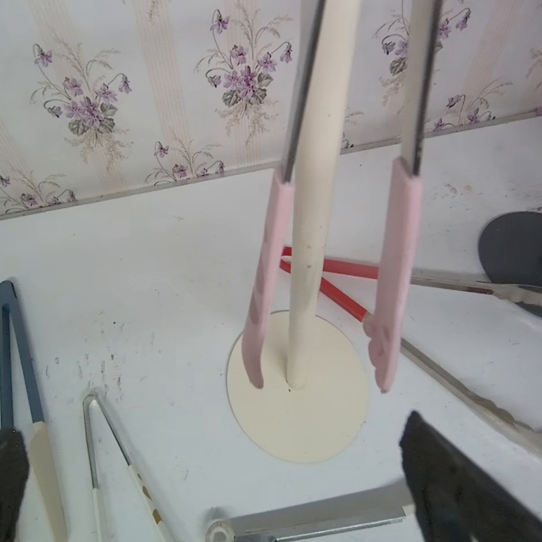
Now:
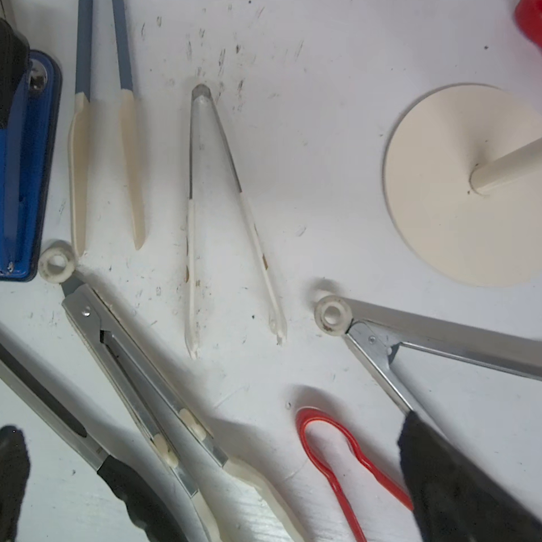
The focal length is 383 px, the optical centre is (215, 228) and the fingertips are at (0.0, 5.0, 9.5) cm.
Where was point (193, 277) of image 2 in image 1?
out of view
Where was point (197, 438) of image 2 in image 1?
out of view
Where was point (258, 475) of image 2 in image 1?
out of view
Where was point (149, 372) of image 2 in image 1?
out of view
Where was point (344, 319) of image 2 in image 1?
[228, 540]
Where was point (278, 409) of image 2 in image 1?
out of view
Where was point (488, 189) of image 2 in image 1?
[301, 381]
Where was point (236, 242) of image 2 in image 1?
[139, 507]
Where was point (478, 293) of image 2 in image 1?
[324, 466]
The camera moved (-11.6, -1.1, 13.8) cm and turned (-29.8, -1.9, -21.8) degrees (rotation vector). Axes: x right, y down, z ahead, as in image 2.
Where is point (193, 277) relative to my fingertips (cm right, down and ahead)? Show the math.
In image 1: out of view, so can't triangulate
Estimated depth: about 26.1 cm
Right of the camera: about -1.5 cm
Down from the camera: about 3.1 cm
From the fingertips = (right, down, depth) - fingertips = (-1.5, 3.1, 26.1) - (0.0, 5.0, 9.5) = (-1.5, -1.9, 16.6) cm
If I closed now, would that point be between the fingertips? no
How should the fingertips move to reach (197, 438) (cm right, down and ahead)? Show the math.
In image 1: out of view, so can't triangulate
Estimated depth: about 23.0 cm
Right of the camera: about -1.0 cm
Down from the camera: about 11.9 cm
From the fingertips = (right, down, depth) - fingertips = (-1.0, 11.9, 23.0) - (0.0, 5.0, 9.5) = (-1.0, 6.9, 13.5) cm
If I closed now, would that point be between the fingertips? no
